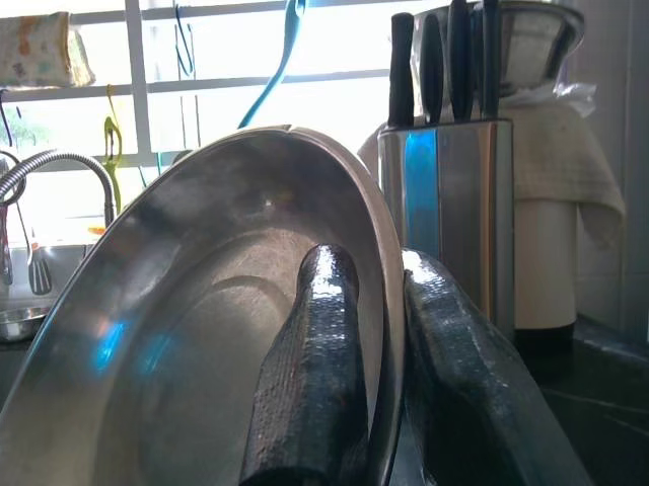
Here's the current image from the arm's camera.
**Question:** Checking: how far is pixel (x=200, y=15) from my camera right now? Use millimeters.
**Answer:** It's 610 millimetres away.

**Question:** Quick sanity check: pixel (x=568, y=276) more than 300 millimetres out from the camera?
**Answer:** yes

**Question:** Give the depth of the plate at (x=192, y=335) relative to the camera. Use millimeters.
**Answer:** 178 millimetres.

